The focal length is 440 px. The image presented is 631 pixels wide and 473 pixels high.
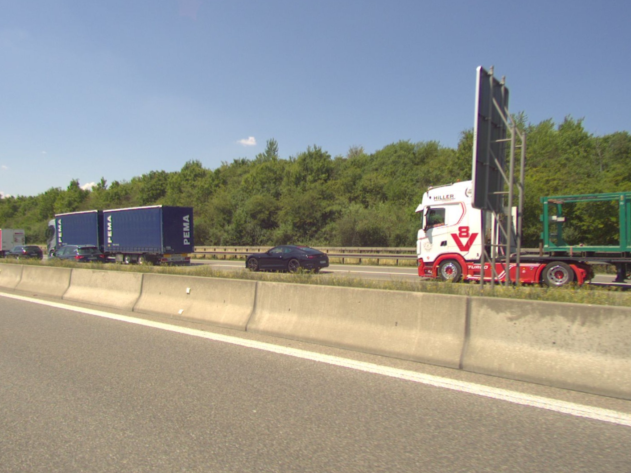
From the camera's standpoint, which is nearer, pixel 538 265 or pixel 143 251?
pixel 538 265

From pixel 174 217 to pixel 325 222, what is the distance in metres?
19.9

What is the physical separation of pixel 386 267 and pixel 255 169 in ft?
128

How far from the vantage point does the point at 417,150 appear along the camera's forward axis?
54565 millimetres

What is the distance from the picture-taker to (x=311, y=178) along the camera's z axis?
49950 millimetres

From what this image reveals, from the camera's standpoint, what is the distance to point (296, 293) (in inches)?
272

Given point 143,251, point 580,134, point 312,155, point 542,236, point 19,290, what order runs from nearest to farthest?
point 19,290
point 542,236
point 143,251
point 580,134
point 312,155

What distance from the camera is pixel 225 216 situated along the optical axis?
176 ft

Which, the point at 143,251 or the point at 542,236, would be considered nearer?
the point at 542,236

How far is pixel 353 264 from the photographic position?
3057 cm

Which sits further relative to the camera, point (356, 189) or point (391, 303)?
point (356, 189)

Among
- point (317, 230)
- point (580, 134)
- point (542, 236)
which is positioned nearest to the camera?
point (542, 236)

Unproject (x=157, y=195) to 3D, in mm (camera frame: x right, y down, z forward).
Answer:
(-26163, -6661, 71897)

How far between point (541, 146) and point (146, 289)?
4058 centimetres

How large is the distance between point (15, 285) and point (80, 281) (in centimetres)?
439

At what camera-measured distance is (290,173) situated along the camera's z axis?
2042 inches

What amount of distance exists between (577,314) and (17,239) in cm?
5532

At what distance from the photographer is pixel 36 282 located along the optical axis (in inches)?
504

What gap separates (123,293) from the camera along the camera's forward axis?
9.80 metres

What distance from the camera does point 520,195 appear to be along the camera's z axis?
701 cm

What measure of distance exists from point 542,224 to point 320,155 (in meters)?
37.7

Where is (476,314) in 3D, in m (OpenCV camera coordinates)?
(1.83, 0.88, 5.28)

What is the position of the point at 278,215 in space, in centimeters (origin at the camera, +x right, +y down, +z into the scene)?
(-443, -247, 5207)
